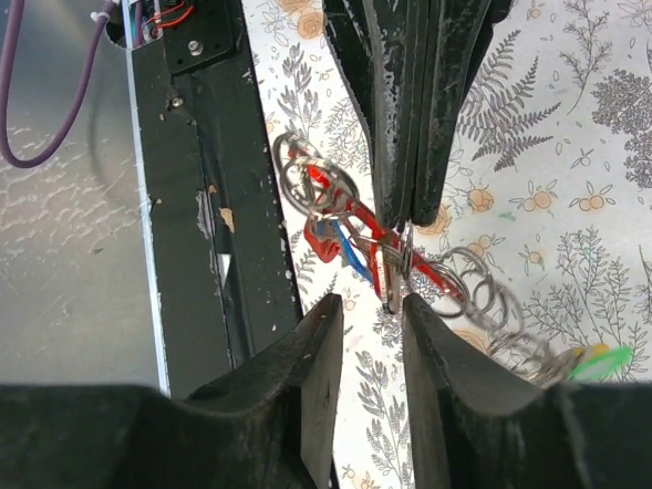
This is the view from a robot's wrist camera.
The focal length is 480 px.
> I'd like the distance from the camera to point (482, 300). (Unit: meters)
Maybe 0.333 meters.
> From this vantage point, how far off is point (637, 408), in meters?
Its depth is about 0.030 meters.
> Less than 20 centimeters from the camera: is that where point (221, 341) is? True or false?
false
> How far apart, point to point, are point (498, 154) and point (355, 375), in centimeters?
roughly 19.7 centimeters
